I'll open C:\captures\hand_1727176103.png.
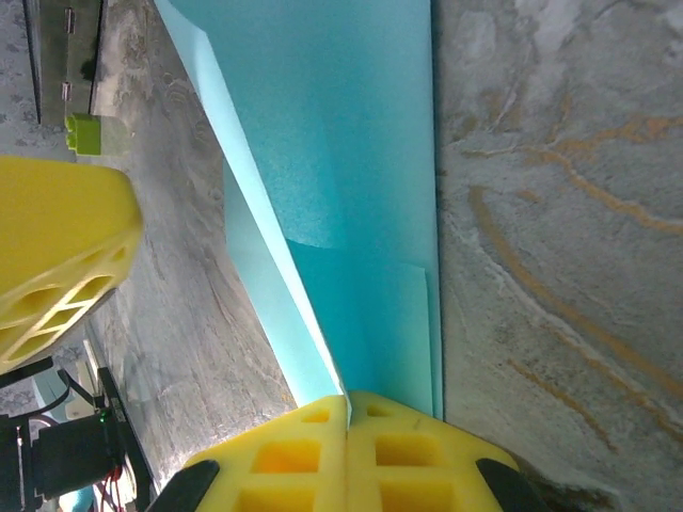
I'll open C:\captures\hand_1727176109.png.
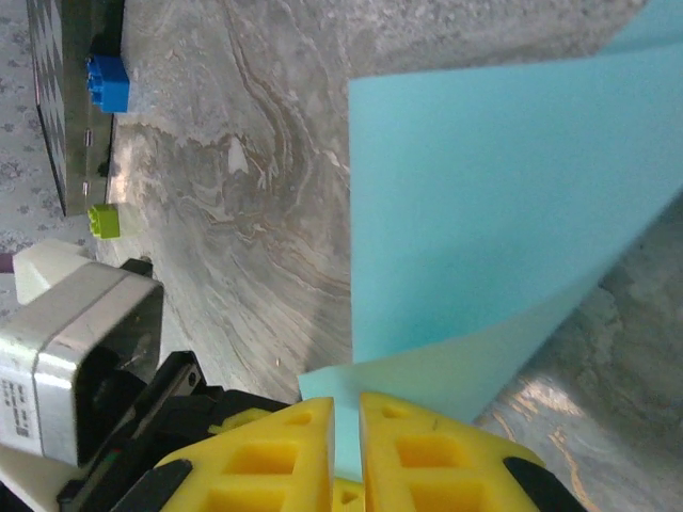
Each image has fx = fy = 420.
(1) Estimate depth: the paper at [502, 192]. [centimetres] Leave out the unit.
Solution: 9.4
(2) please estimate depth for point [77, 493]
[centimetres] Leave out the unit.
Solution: 13.1
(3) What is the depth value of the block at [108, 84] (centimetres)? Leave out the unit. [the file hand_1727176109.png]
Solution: 32.7
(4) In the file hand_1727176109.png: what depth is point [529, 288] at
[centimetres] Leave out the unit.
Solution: 9.3
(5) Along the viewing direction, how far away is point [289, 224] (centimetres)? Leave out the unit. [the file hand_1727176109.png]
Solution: 17.4
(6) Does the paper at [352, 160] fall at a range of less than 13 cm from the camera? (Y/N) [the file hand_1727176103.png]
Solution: Y
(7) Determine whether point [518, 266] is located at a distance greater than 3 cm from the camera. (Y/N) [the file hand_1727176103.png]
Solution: Y
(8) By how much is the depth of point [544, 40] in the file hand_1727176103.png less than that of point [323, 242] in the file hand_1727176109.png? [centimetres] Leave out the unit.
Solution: 9.7
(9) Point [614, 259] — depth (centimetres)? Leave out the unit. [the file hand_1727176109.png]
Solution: 8.0
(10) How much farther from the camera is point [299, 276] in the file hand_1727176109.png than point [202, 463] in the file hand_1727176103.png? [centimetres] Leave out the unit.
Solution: 11.1
